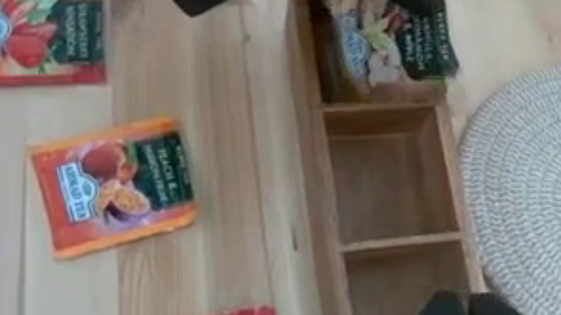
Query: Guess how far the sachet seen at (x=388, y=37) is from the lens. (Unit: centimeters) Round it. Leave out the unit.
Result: 34
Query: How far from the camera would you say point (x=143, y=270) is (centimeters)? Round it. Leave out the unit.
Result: 34
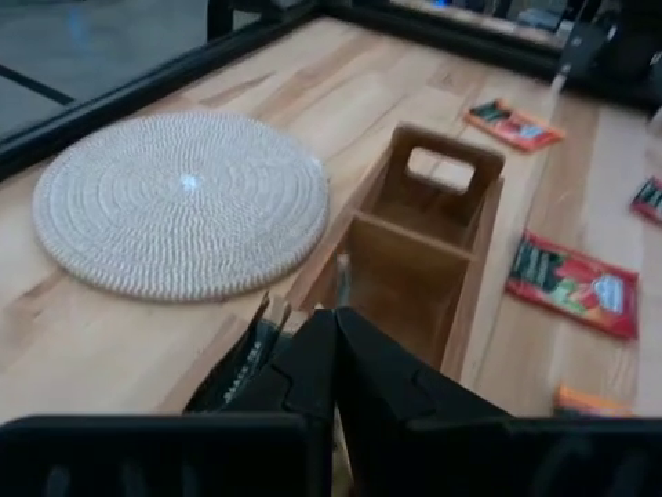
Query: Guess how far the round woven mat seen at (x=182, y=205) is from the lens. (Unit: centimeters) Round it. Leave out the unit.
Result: 29
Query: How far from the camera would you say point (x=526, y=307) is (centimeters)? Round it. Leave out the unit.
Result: 28
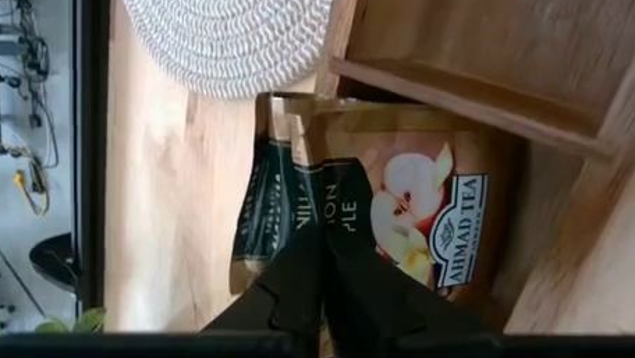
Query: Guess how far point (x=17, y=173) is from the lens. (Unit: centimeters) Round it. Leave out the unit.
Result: 288
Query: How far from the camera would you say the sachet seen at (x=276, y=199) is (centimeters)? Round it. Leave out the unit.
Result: 12
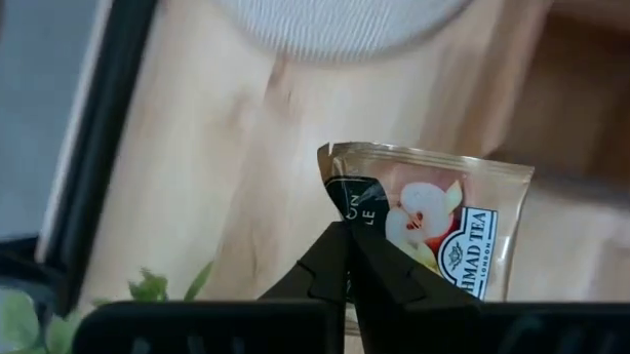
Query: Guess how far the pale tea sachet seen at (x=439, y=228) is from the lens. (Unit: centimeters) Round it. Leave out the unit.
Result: 10
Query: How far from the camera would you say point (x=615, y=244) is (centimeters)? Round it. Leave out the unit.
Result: 19
